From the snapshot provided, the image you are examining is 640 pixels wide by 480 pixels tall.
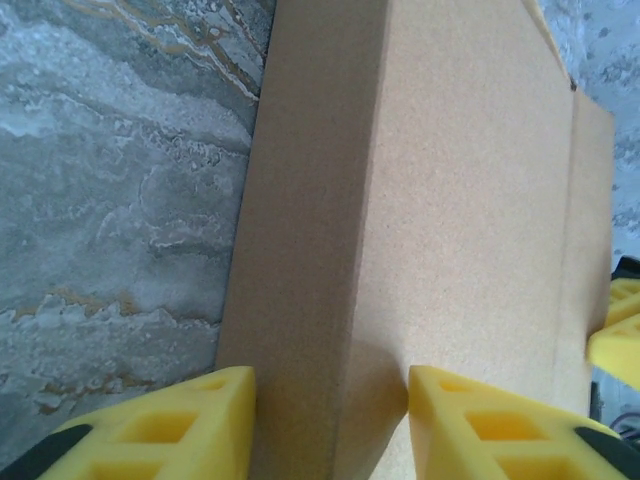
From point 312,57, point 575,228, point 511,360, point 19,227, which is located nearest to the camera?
point 19,227

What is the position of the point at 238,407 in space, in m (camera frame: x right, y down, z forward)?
(-0.017, 0.033, 0.078)

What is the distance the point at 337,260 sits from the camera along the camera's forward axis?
8.6cm

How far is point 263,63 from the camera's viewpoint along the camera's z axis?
12.7 centimetres

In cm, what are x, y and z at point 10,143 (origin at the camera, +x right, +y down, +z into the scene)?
(-6.5, -2.0, 8.0)

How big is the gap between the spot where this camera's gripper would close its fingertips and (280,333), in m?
0.018

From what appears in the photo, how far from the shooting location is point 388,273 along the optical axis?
9.2 centimetres

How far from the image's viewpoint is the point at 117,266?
96mm

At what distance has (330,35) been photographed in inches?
4.08

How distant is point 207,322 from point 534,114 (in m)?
0.147

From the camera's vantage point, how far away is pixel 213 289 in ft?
0.379

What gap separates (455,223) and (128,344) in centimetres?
9.4

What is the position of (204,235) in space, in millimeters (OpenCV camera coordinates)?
(-35, -1, 113)

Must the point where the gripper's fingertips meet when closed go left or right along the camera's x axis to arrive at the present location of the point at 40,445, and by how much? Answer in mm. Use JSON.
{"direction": "left", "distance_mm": 44}

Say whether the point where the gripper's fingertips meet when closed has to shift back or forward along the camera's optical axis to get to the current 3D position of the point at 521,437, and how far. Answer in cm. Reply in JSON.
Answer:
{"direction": "back", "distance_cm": 2.5}

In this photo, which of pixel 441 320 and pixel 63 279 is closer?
pixel 63 279

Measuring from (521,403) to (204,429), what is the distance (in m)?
0.055

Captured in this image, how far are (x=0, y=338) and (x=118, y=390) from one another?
28 millimetres

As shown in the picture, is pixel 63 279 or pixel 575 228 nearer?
pixel 63 279

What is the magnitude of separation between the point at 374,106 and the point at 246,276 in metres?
0.055

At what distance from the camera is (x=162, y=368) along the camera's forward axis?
104 mm

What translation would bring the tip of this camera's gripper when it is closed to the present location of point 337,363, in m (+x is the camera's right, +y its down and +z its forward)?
(0.001, -0.010, -0.012)

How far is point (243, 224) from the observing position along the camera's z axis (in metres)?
0.114

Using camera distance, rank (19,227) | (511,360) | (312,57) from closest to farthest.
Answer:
(19,227) → (312,57) → (511,360)

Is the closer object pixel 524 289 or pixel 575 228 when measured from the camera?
pixel 524 289

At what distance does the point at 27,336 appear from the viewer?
0.083 meters

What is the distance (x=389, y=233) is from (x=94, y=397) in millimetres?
80
